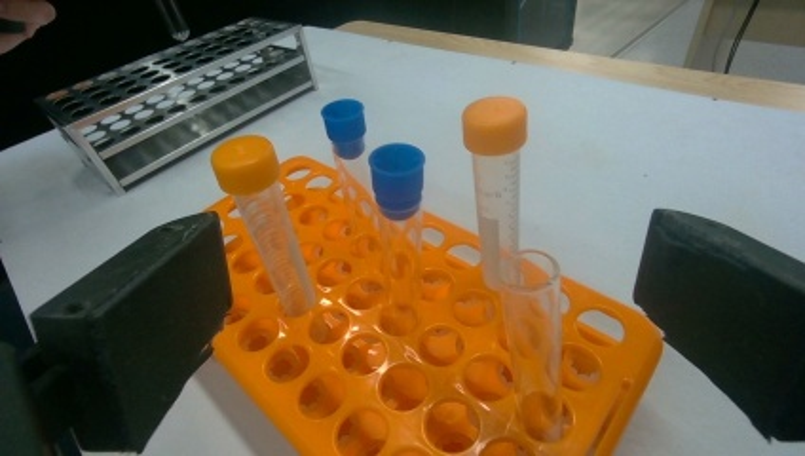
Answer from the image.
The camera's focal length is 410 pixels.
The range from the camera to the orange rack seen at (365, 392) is 0.154 meters.
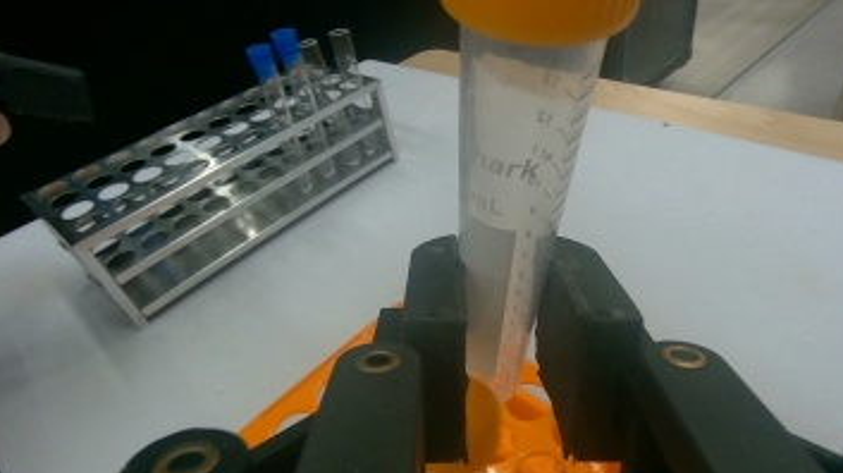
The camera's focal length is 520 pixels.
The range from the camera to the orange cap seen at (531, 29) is 0.057 meters.
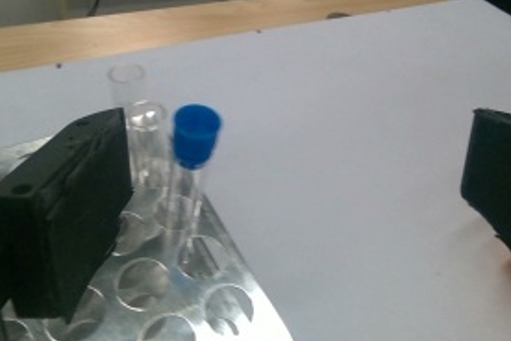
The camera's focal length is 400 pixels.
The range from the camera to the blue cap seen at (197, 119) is 0.135 meters.
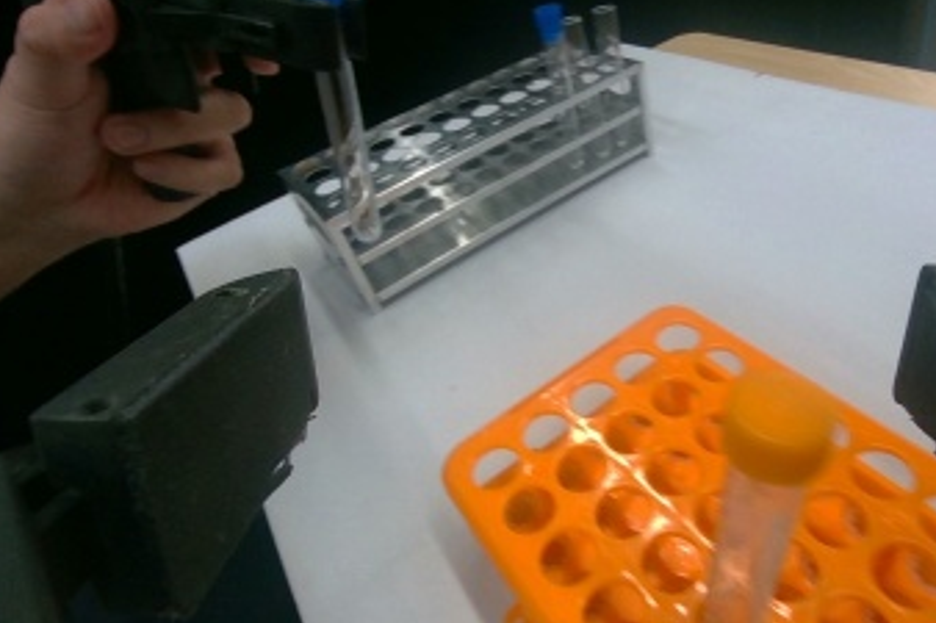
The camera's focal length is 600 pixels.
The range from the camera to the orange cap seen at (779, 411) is 0.111 meters.
